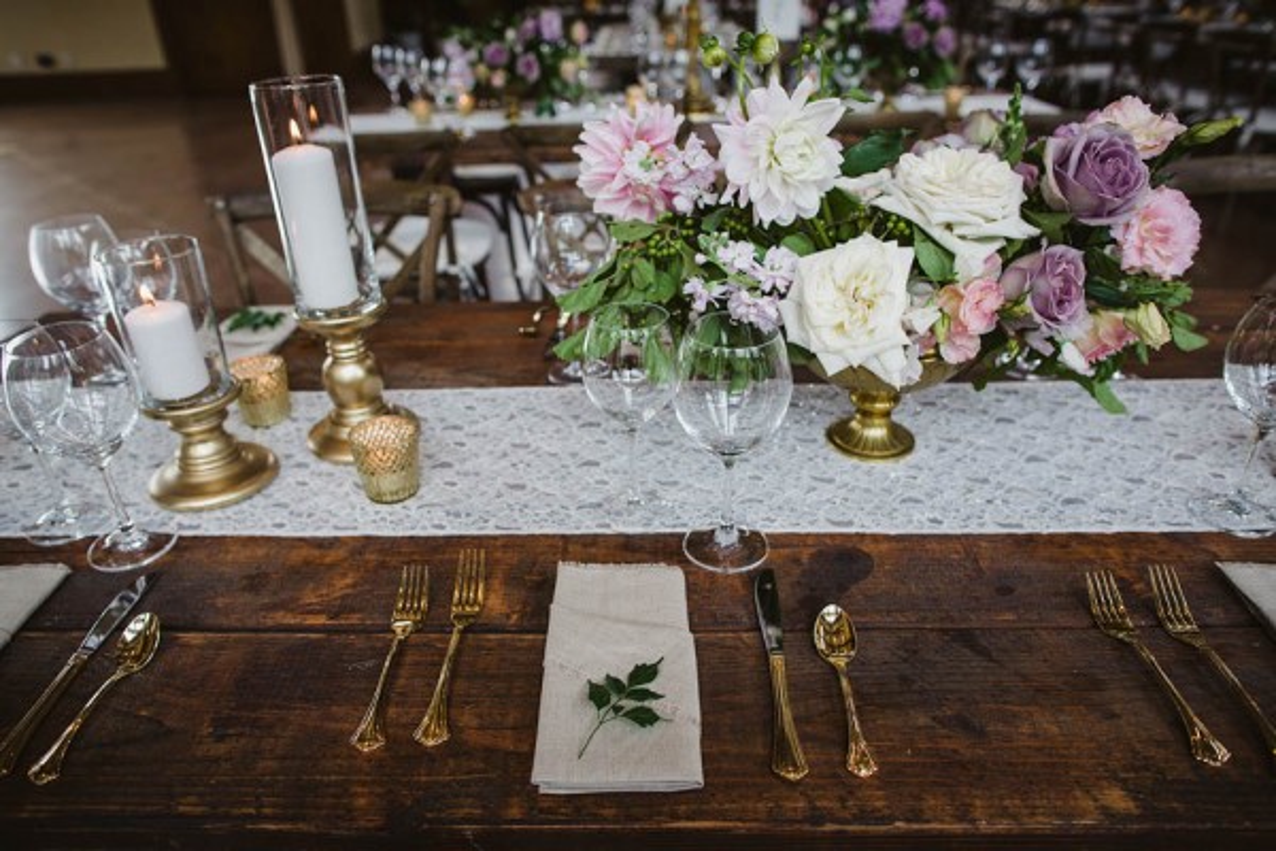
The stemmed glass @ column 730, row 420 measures eight centimetres across.
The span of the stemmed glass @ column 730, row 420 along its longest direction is twenty centimetres.
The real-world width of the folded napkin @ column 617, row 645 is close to eleven centimetres.
